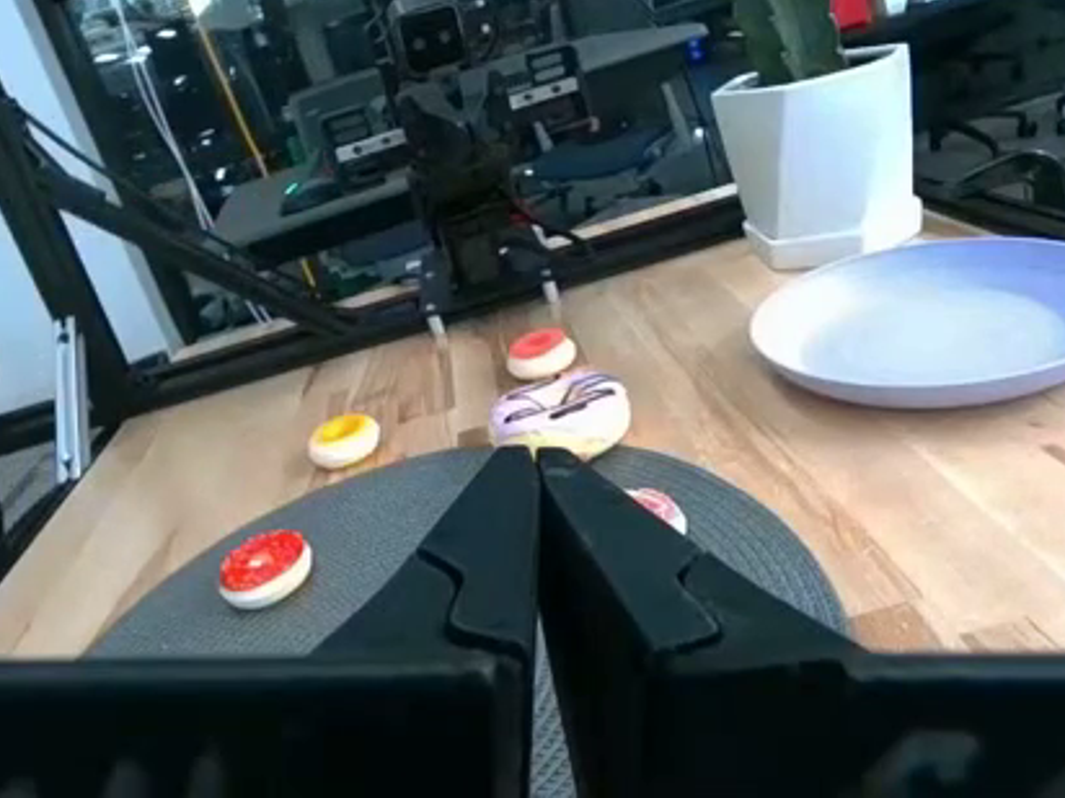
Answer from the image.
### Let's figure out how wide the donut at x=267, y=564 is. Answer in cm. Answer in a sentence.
The real width of the donut at x=267, y=564 is roughly 4.8 cm.

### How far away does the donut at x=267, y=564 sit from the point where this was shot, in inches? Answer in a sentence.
In camera coordinates, the donut at x=267, y=564 has a depth of 17.0 in.

